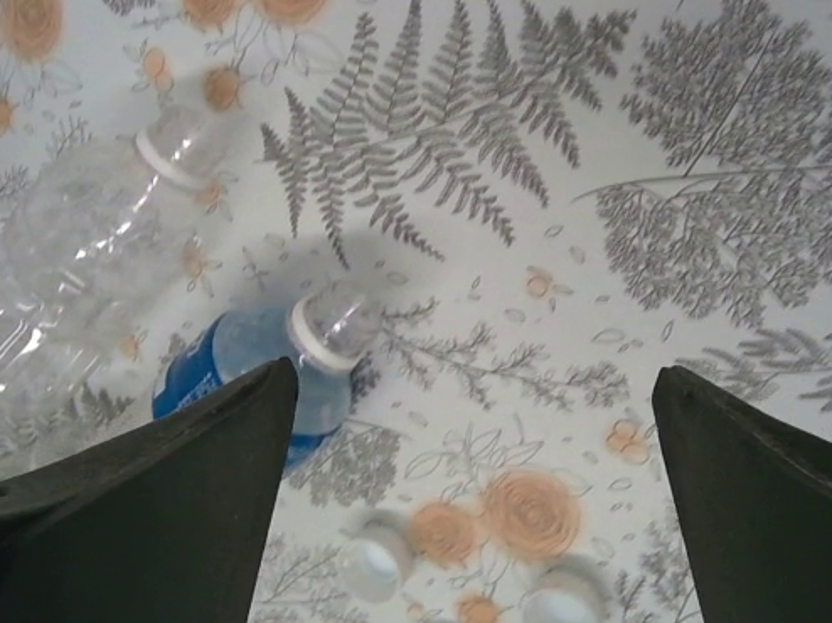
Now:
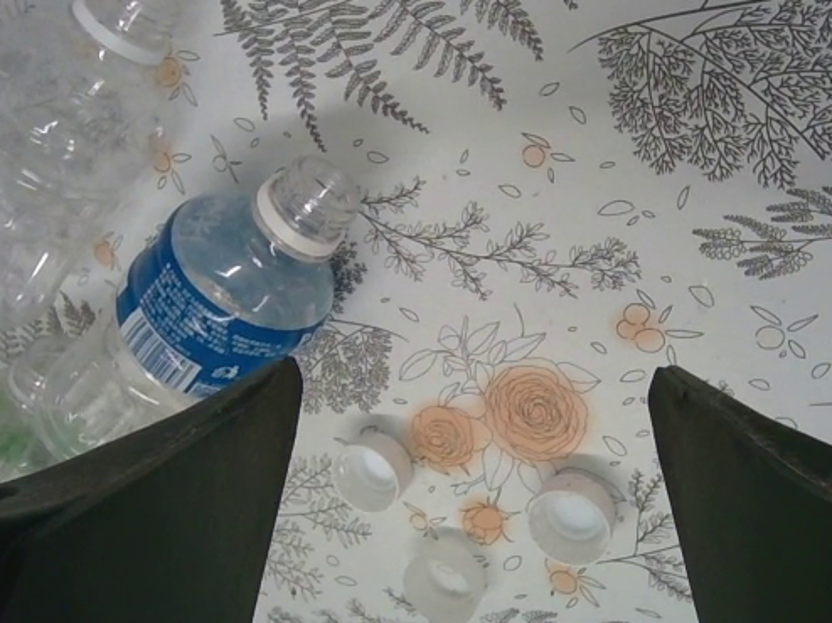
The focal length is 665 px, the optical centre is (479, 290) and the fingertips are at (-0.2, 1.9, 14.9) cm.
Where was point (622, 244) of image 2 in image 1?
[613, 368]
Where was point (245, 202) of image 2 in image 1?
[280, 320]
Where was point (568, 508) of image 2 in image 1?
[559, 605]
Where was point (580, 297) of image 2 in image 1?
[575, 411]
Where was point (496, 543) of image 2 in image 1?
out of view
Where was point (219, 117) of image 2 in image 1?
[252, 231]
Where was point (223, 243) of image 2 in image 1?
[258, 354]
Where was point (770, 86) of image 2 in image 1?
[742, 243]
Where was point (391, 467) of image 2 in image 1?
[393, 560]
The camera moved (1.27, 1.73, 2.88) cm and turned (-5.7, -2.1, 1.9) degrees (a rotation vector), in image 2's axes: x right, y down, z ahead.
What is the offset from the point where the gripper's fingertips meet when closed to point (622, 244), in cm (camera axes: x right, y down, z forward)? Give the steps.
Match in image 1: (613, 368)
Lens distortion: small
With the camera's turn undone = (613, 368) rotated by (5.7, 2.1, -1.9) degrees = (639, 297)
Parallax in y = 297 - 244 = 53 px
Pixels from centre = 297 - 290 = 7 px
Depth = (focal length * move down - pixels from centre * move ahead) / parallax = (665 * 1.73 - 7 * 2.88) / 53 = (1150.45 - 20.16) / 53 = 1130.29 / 53 = 21.3 cm
Right of the camera = (x - centre x) * depth / focal length = (622 - 479) * 21.3 / 665 = 4.6 cm
Down from the camera = (y - centre y) * depth / focal length = (244 - 290) * 21.3 / 665 = -1.5 cm
From the fingertips = (right, down, depth) - fingertips = (4.6, -1.5, 21.3) - (-0.2, 1.9, 14.9) = (4.8, -3.4, 6.4) cm
Between the fingers? no
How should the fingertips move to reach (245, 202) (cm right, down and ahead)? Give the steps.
Match in image 1: (280, 320)
Lens distortion: small
With the camera's turn undone = (280, 320) rotated by (5.7, 2.1, -1.9) degrees = (306, 260)
Parallax in x = 306 - 245 = 61 px
Pixels from centre = 306 - 479 = -173 px
Depth = (focal length * move right - pixels from centre * move ahead) / parallax = (665 * 1.27 - (-173) * 2.88) / 61 = (844.55 - (-498.24)) / 61 = 1342.79 / 61 = 22.0 cm
Right of the camera = (x - centre x) * depth / focal length = (245 - 479) * 22.0 / 665 = -7.7 cm
Down from the camera = (y - centre y) * depth / focal length = (202 - 290) * 22.0 / 665 = -2.9 cm
From the fingertips = (right, down, depth) - fingertips = (-7.7, -2.9, 22.0) - (-0.2, 1.9, 14.9) = (-7.5, -4.8, 7.1) cm
Between the fingers? no
